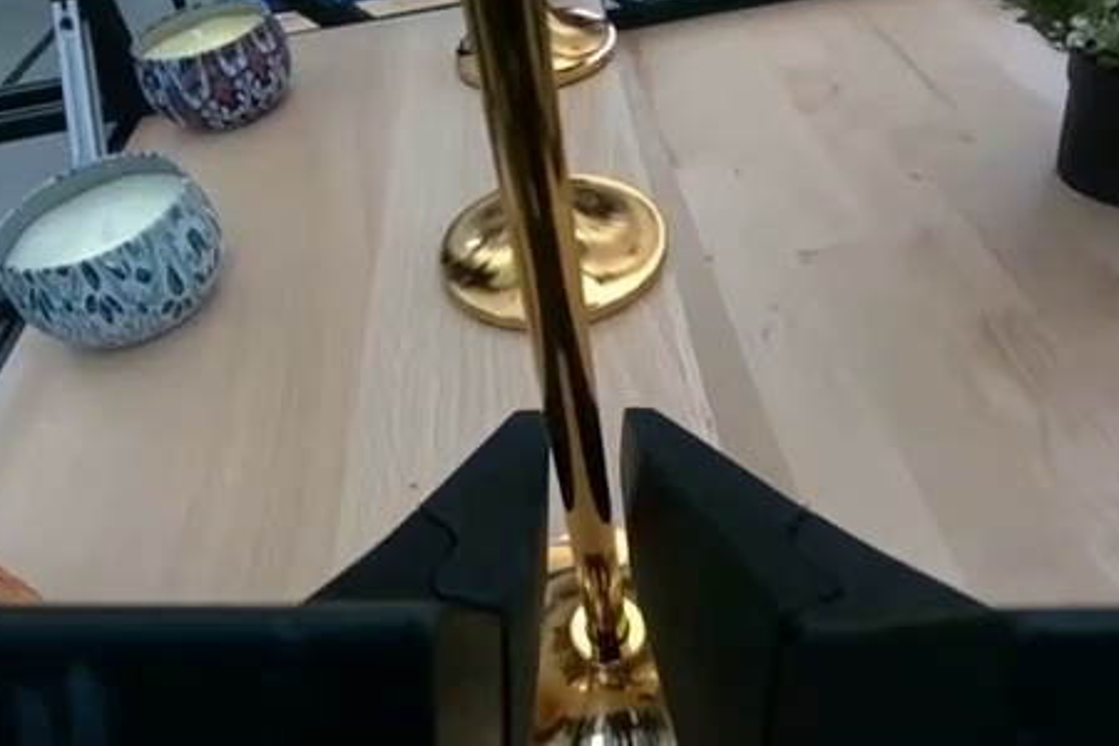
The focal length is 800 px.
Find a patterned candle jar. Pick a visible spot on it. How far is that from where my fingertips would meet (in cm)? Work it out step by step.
Where the fingertips would meet: at (580, 439), depth ≈ 10.9 cm
Patterned candle jar: at (215, 50), depth ≈ 31.0 cm
Ahead = object depth - fingertip depth = 31.0 - 10.9 = 20.1 cm
Right of the fingertips ≈ -12.2 cm
Down from the fingertips ≈ -11.7 cm
Distance = sqrt(ahead^2 + right^2 + down^2) = sqrt(20.1^2 + (-12.2)^2 + (-11.7)^2) = 26.3 cm
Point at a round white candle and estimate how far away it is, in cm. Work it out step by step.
Location: (115, 210)
Edge pixels: (7, 265), (178, 179)
Apparent size = sqrt((178 - 7)^2 + (265 - 179)^2) = 191 px
Physical size ≈ 5.4 cm
Distance from the camera = focal length * physical size / apparent size = 800 * 5.4 / 191 = 22.6 cm
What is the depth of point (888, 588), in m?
0.059
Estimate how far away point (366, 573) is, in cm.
6.3
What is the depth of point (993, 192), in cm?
45.1
